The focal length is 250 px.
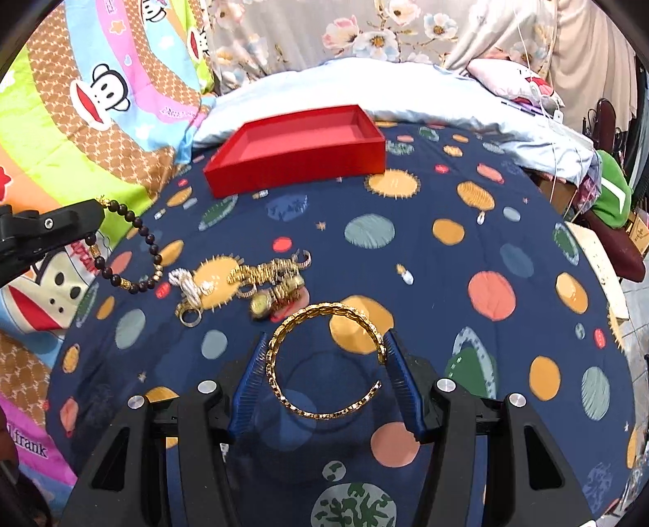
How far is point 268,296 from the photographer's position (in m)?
0.197

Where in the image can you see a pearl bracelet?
(187, 285)

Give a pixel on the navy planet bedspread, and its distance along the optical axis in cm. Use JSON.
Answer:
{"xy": [449, 285], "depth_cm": 19.2}

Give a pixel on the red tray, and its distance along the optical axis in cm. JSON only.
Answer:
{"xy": [301, 170], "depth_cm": 31.2}

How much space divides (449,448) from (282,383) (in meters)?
0.134

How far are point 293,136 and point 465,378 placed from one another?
48.6 cm

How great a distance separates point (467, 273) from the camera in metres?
0.198

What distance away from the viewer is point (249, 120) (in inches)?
19.70

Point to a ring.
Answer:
(190, 318)

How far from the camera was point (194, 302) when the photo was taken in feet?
0.693

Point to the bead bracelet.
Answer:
(136, 253)

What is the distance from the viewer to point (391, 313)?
184 mm

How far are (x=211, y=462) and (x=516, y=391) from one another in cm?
18.6

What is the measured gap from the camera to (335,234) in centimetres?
25.1

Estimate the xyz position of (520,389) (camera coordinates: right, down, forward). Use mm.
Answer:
(139, 87, 123)

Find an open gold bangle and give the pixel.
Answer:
(321, 309)

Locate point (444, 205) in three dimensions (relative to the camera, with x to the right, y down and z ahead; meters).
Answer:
(0.136, -0.067, 0.263)

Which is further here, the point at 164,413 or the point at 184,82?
the point at 184,82

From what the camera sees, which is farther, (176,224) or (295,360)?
(176,224)

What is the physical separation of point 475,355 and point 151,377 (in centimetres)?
25.8

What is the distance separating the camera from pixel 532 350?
139 mm

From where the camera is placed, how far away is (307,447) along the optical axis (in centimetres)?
12.8

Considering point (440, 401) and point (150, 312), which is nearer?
point (440, 401)
